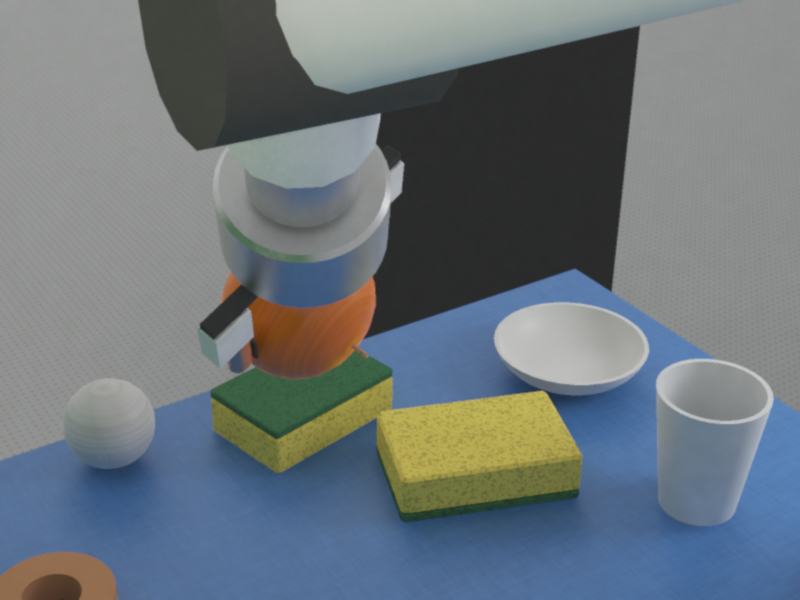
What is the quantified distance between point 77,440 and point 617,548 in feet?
1.092

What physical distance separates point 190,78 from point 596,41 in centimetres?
193.3

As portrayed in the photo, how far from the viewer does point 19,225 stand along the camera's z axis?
3179mm

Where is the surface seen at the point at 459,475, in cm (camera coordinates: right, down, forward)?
(3.5, 10.5, 79.2)

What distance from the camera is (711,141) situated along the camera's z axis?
365.7 centimetres

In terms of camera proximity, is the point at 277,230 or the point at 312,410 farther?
the point at 312,410

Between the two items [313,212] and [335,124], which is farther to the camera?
[313,212]

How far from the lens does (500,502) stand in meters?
0.810

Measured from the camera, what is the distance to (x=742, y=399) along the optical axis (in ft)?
2.638

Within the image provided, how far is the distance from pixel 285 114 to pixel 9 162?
10.464ft

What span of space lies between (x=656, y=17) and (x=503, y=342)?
0.605 m

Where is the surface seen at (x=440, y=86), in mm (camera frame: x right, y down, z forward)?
(15, -80, 496)

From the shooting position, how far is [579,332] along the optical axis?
3.192 ft

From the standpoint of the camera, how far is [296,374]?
0.694 m

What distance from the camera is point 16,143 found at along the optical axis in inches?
141.40

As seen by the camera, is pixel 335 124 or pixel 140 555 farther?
pixel 140 555

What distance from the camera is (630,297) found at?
2917mm
